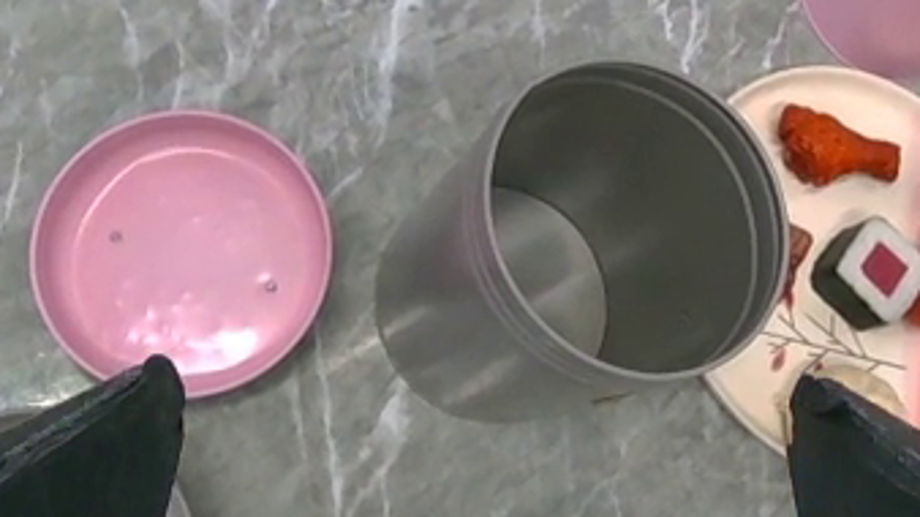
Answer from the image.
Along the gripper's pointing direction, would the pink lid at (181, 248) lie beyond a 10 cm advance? yes
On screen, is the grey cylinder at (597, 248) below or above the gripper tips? above
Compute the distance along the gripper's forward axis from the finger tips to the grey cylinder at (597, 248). 23.0 cm
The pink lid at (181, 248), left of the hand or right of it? left
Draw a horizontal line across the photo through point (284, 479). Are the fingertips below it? no
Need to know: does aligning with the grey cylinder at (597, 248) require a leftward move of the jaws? no
